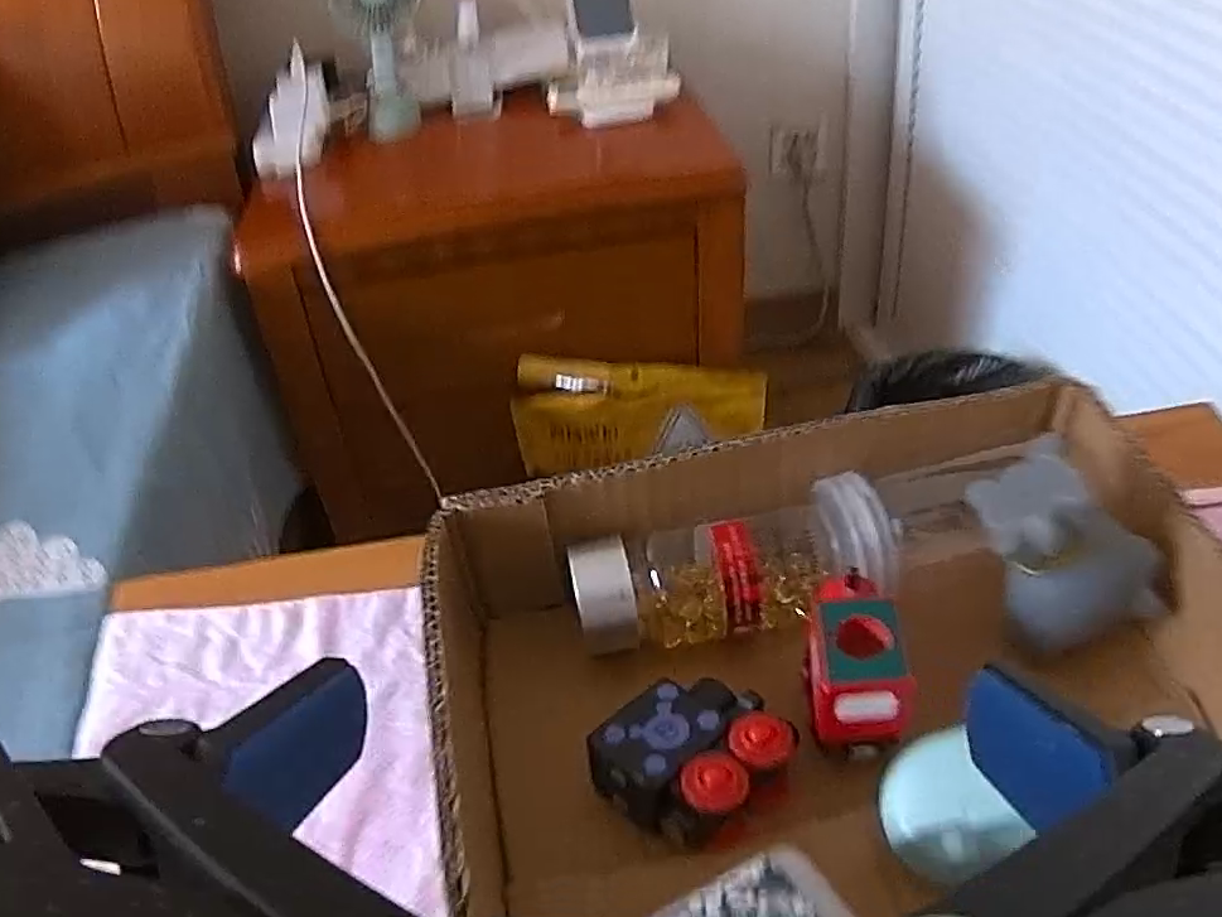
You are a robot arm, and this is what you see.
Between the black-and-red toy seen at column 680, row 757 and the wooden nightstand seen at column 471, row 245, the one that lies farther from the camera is the wooden nightstand.
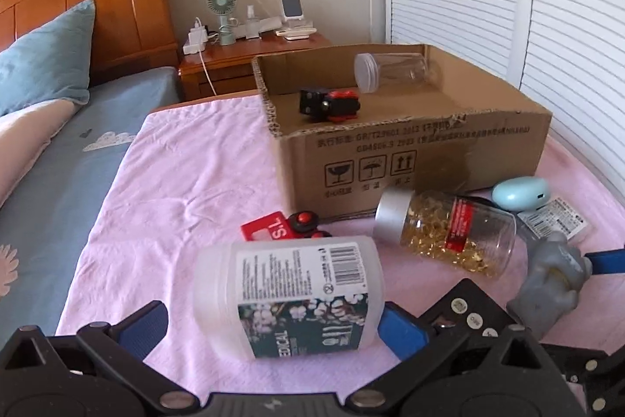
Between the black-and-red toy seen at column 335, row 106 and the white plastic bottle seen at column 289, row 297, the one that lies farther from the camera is the black-and-red toy.
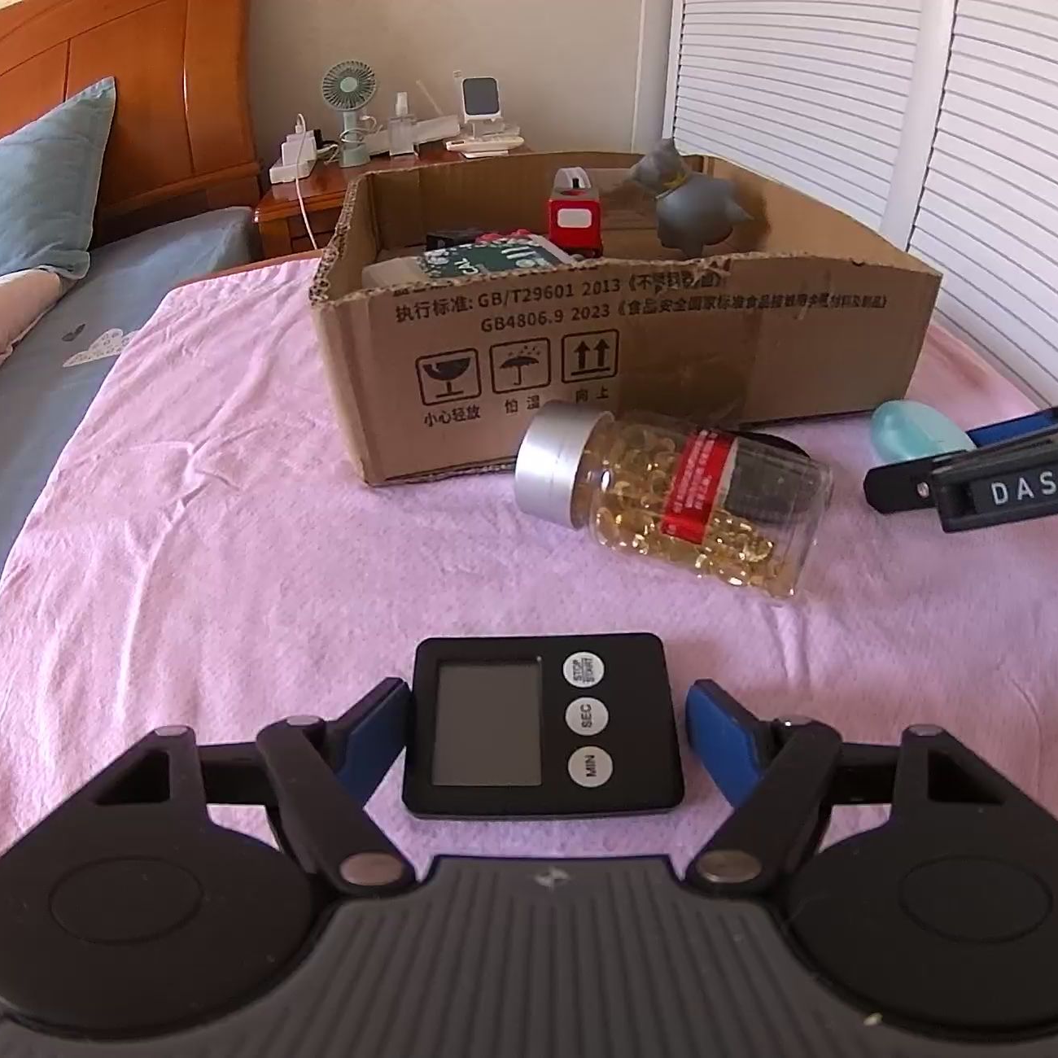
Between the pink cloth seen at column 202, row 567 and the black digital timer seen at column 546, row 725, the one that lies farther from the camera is the pink cloth.
